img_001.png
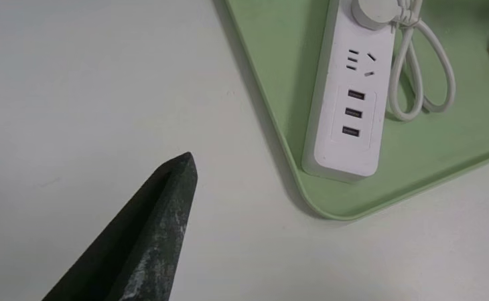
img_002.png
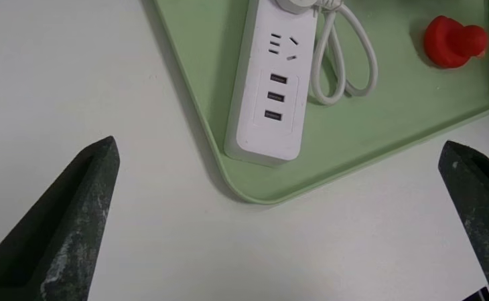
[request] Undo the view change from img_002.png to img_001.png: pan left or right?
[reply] right
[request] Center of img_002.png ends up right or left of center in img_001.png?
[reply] right
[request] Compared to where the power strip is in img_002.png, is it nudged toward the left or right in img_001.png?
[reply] right
